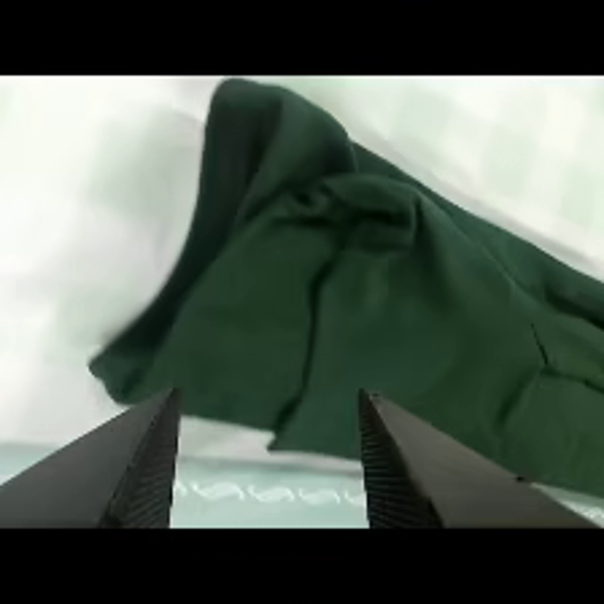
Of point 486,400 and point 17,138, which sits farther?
point 486,400

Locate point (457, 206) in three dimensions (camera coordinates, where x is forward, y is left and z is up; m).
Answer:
(0.401, -0.109, 0.066)

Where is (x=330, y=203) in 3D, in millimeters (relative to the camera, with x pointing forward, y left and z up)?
(334, -25, 56)

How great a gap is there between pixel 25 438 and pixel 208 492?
0.103 m

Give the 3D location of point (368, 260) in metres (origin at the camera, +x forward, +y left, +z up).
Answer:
(0.350, -0.047, 0.028)

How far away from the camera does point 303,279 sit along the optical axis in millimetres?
339

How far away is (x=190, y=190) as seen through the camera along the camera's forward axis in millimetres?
322

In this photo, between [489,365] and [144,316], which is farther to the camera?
[489,365]

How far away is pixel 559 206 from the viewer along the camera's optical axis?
1.492 feet

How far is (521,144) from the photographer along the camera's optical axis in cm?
42.7

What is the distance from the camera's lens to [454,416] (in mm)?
405

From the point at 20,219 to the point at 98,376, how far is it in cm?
8.0

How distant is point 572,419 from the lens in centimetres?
45.6

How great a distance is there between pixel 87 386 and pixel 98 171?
102mm

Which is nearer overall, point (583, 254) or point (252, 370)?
point (252, 370)

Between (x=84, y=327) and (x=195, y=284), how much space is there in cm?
5.6

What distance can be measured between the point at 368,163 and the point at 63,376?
0.643 ft

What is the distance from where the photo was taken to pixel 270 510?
37.5 centimetres

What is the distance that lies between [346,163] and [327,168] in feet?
0.040

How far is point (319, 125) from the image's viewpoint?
0.329m

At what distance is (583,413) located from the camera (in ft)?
1.509
